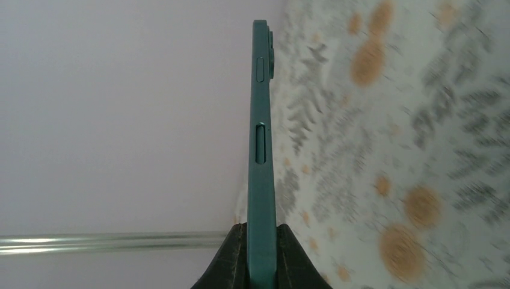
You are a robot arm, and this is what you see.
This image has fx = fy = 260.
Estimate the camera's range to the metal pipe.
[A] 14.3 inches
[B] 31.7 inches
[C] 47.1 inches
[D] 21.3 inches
D
